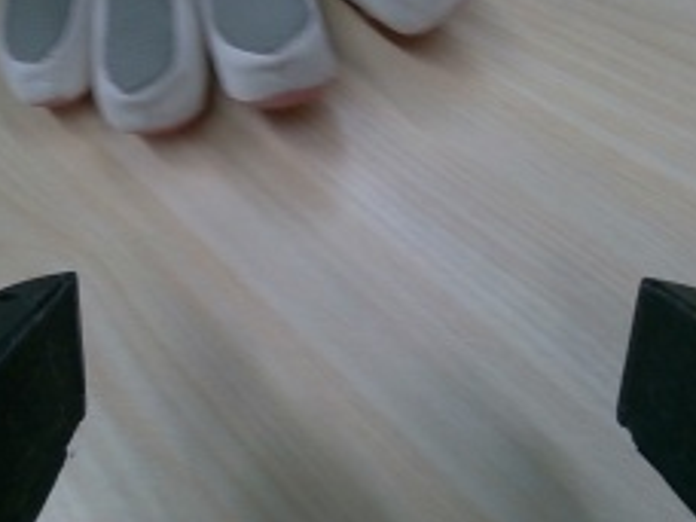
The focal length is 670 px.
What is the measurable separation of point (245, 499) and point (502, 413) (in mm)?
51

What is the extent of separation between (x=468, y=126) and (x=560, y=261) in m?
0.040

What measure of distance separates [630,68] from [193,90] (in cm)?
10.5

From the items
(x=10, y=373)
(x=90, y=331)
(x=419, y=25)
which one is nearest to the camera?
(x=10, y=373)

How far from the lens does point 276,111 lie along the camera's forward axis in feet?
0.550

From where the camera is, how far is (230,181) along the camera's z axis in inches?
6.22

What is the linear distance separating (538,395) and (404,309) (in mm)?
31

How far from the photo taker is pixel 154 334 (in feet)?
0.461

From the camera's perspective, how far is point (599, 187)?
151 mm

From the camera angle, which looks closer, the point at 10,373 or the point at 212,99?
the point at 10,373

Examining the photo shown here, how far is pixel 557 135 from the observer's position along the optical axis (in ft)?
0.518

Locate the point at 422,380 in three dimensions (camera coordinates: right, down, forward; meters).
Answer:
(0.014, 0.023, 0.133)

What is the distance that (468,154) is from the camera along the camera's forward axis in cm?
15.7

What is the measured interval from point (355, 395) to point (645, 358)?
6.0 cm

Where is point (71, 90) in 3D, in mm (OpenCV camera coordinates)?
(-70, -43, 162)

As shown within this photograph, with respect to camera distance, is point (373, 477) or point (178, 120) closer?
point (373, 477)

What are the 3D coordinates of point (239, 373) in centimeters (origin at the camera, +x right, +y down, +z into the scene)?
(-2.3, 2.3, 13.5)

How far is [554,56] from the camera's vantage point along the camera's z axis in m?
0.170

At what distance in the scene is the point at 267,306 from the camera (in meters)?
0.142

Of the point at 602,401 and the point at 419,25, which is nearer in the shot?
the point at 602,401

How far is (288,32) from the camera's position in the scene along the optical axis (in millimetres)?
143

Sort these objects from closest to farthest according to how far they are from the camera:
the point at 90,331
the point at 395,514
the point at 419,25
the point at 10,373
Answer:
the point at 10,373, the point at 395,514, the point at 90,331, the point at 419,25
